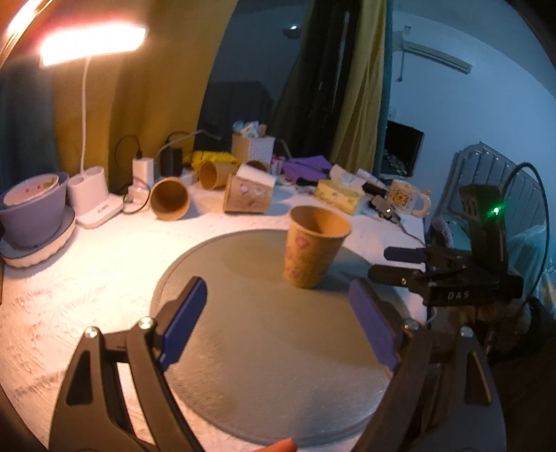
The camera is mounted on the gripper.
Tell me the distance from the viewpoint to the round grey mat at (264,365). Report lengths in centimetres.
15.7 centimetres, roughly.

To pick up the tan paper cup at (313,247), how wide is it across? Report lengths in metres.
Around 0.059 metres across.

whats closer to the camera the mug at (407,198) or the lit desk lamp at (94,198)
I'd say the lit desk lamp.

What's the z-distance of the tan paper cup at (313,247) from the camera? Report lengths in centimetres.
The camera is 21.4 centimetres from the tan paper cup at (313,247).

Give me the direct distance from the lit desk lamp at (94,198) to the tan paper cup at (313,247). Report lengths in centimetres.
Close to 38.5 centimetres.

